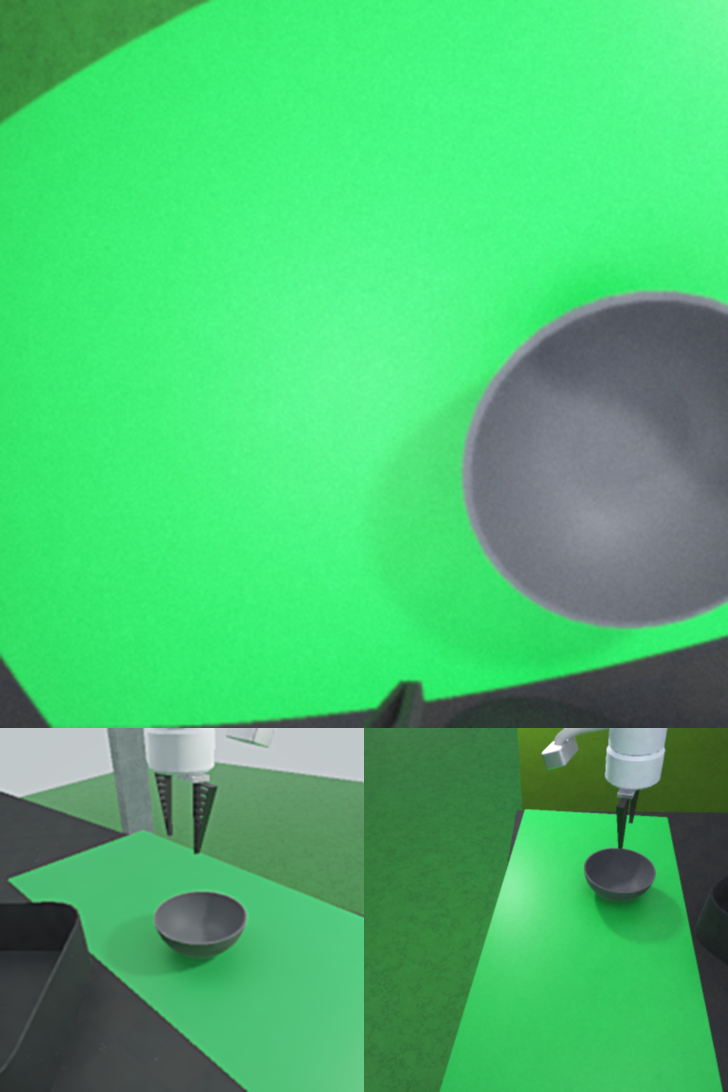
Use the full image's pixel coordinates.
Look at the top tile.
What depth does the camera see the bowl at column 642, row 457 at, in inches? The bowl at column 642, row 457 sits about 9.8 inches away.
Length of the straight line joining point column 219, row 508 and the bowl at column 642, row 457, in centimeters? The distance is about 19.3 centimeters.
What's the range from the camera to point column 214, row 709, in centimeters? I'd say 35.0 centimeters.
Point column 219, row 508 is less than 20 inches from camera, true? yes
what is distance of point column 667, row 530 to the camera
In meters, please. Estimated at 0.244 meters.
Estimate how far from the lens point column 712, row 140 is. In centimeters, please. It's roughly 21.4 centimeters from the lens.
